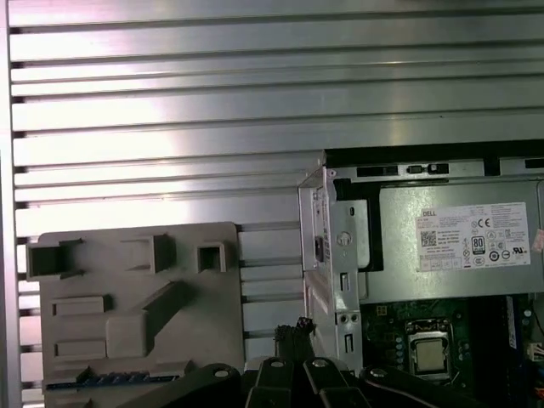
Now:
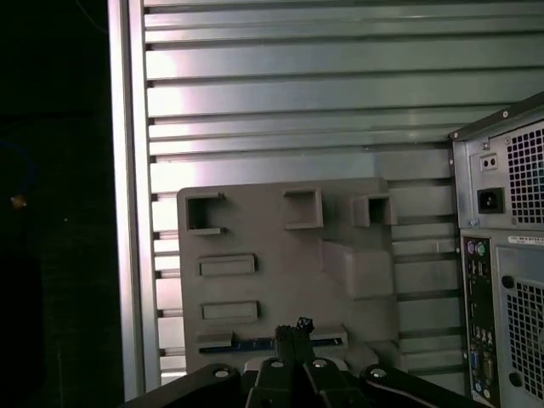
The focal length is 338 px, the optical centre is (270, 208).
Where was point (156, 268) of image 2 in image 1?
[20, 306]
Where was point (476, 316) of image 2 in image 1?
hidden
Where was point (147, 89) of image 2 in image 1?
[13, 140]
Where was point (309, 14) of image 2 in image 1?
[167, 67]
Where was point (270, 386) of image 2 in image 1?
on the gripper
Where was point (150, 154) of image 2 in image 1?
[15, 200]
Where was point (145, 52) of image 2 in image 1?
[12, 105]
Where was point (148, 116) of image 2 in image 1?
[14, 165]
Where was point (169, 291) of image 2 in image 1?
[36, 328]
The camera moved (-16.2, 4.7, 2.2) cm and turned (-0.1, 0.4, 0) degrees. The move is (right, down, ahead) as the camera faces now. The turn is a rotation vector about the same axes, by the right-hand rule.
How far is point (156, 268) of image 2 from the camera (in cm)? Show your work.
In image 1: (20, 306)
Lens distortion: small
Without the rotation = (20, 306) rotated by (0.1, -0.4, 0) degrees = (16, 306)
Shift in x = 16 − 156 = -140 px
Pixels from centre = 16 − 270 = -254 px
Depth = (focal length × move right − pixels from centre × move ahead) ÷ shift = (338 × (-16.2) − (-254) × 2.2) ÷ (-140) = (-5475.6 − (-558.8)) ÷ (-140) = -4916.8 ÷ (-140) = 35.1 cm
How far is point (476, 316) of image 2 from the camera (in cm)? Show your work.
In image 1: hidden, so can't triangulate
Estimated depth ≈ 32.5 cm
